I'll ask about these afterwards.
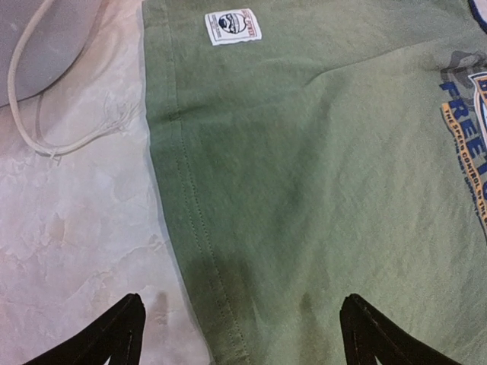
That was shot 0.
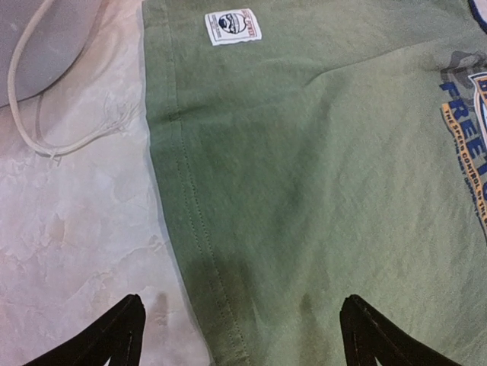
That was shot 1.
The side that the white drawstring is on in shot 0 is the left.
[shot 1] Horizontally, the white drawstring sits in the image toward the left.
